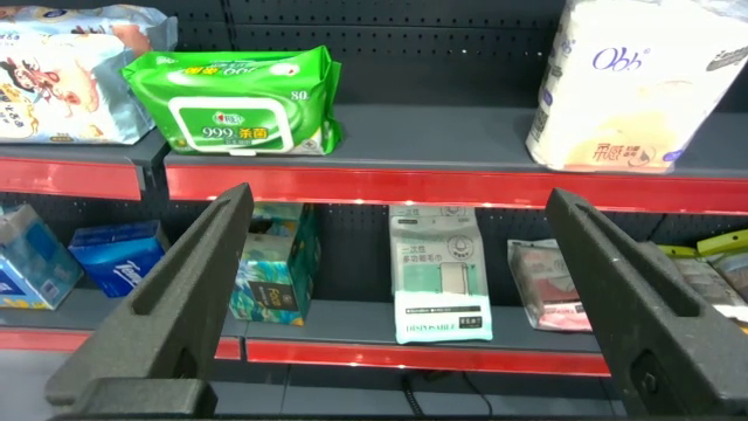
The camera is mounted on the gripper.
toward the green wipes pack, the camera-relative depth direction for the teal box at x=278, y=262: closer
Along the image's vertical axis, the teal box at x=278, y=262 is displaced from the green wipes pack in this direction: down.
